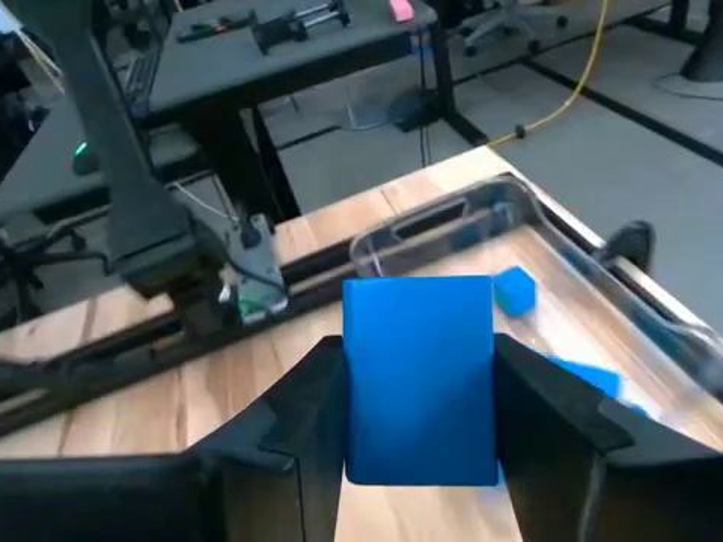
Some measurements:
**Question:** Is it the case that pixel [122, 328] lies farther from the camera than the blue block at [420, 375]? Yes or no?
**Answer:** yes

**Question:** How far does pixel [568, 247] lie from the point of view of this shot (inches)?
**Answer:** 19 in

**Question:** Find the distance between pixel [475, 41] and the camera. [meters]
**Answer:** 3.27 m

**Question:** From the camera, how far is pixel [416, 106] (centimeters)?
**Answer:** 271 cm

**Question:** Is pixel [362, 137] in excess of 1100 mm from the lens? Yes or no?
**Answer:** yes

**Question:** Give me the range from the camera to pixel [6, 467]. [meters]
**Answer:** 0.04 m

